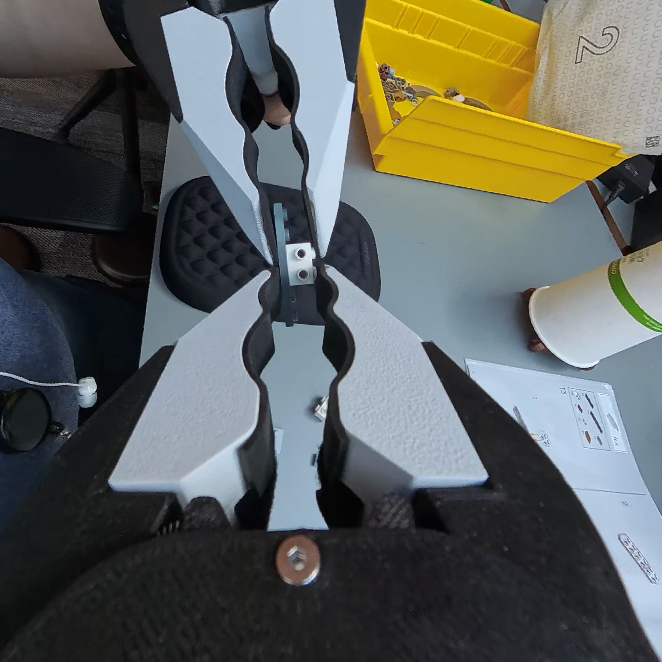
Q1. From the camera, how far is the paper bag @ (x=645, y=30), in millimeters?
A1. It's roughly 374 mm from the lens.

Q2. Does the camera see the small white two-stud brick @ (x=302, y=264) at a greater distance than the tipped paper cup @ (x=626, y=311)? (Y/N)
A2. N

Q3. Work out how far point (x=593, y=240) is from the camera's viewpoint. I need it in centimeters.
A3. Somewhere near 50.6 cm.

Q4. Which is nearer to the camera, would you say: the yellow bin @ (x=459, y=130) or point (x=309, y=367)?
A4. Point (x=309, y=367), it seems.

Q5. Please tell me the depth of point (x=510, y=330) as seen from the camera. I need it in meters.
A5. It's roughly 0.386 m from the lens.

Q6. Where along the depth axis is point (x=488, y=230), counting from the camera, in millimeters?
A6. Estimated at 435 mm.

